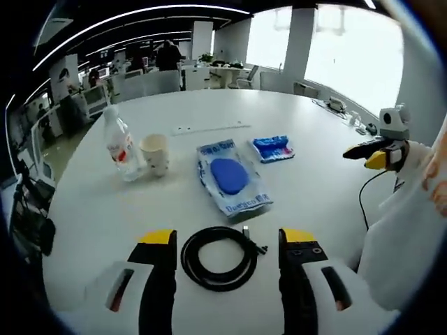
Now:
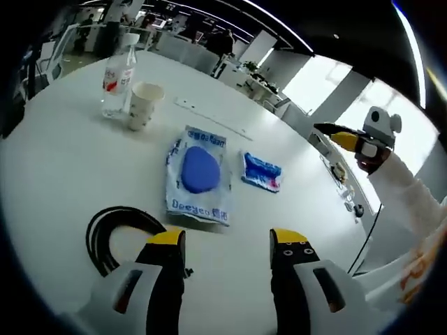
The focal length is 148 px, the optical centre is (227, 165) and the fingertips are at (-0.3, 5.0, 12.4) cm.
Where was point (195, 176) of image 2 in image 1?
[229, 181]
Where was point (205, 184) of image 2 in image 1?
[240, 183]
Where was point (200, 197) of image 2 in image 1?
[242, 194]
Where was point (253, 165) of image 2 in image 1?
[264, 146]
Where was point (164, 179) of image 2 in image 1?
[210, 196]
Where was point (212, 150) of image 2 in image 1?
[228, 154]
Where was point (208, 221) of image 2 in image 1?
[258, 206]
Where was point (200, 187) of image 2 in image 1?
[238, 187]
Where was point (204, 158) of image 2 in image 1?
[226, 163]
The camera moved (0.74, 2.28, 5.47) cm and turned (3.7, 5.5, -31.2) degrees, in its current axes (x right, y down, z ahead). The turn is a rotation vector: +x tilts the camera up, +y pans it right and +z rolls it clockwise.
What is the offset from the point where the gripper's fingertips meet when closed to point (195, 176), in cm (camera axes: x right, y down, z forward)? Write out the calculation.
Match in image 1: (229, 181)
Lens distortion: small
With the camera's turn undone = (229, 181) rotated by (-3.7, -5.5, 31.2) degrees = (204, 185)
Disparity in x = 204 - 195 = 9 px, too small to triangulate
Estimated depth: about 24.6 cm
Right of the camera: about -5.5 cm
Down from the camera: about 1.8 cm
Offset = (right, down, depth) - fingertips = (-5.5, 1.8, 24.6) - (-0.3, 5.0, 12.4) = (-5.2, -3.2, 12.2) cm
Would the fingertips close on that exact spot? no
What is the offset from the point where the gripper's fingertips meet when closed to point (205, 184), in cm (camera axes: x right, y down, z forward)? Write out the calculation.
Match in image 1: (240, 183)
Lens distortion: small
With the camera's turn undone = (240, 183) rotated by (-3.7, -5.5, 31.2) degrees = (213, 193)
Disparity in y = 193 - 184 = 9 px, too small to triangulate
Estimated depth: about 24.7 cm
Right of the camera = (x - centre x) * depth / focal length = (205 - 227) * 24.7 / 148 = -3.7 cm
Down from the camera = (y - centre y) * depth / focal length = (184 - 165) * 24.7 / 148 = 3.2 cm
Offset = (right, down, depth) - fingertips = (-3.7, 3.2, 24.7) - (-0.3, 5.0, 12.4) = (-3.4, -1.8, 12.3) cm
Would the fingertips close on that exact spot? no
